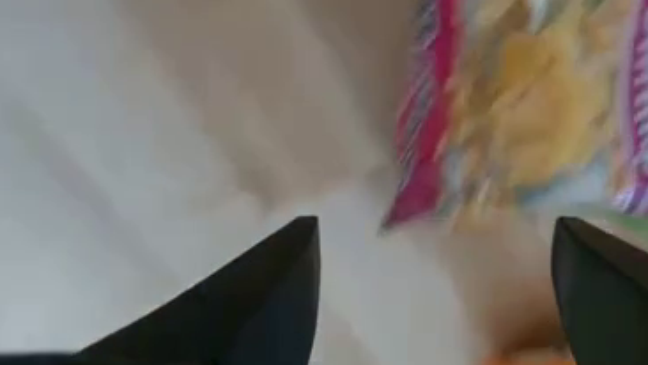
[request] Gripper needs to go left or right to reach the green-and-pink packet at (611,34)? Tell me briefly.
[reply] The lateral correction needed for the green-and-pink packet at (611,34) is to the right.
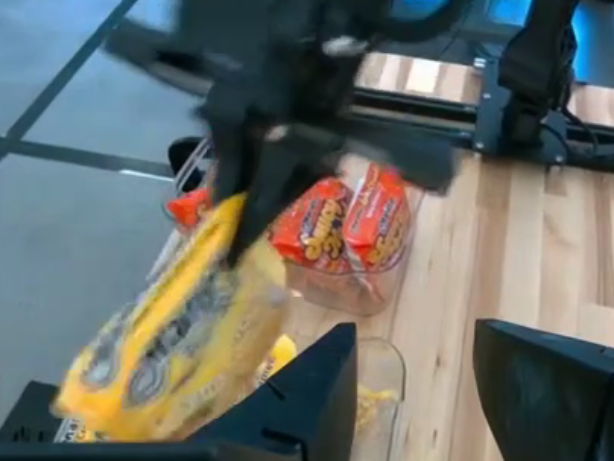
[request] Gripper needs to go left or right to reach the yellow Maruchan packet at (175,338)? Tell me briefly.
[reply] The lateral correction needed for the yellow Maruchan packet at (175,338) is to the left.
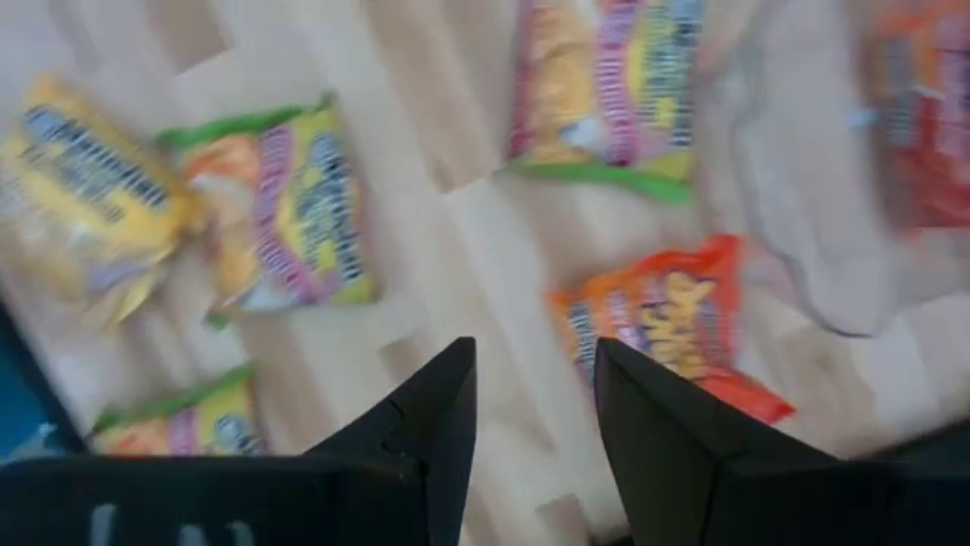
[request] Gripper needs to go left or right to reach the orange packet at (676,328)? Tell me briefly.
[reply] The lateral correction needed for the orange packet at (676,328) is to the right.
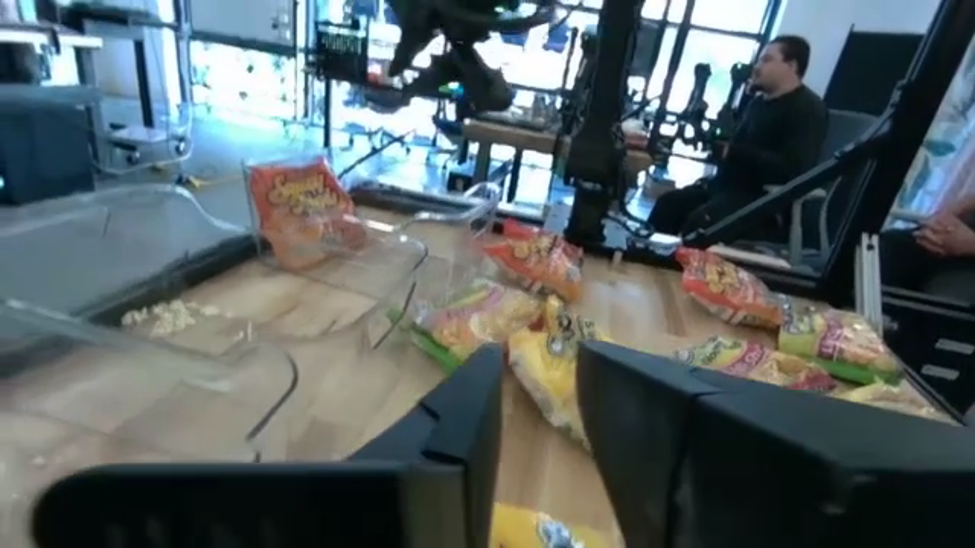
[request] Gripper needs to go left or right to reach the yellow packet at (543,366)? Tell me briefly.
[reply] The lateral correction needed for the yellow packet at (543,366) is to the right.
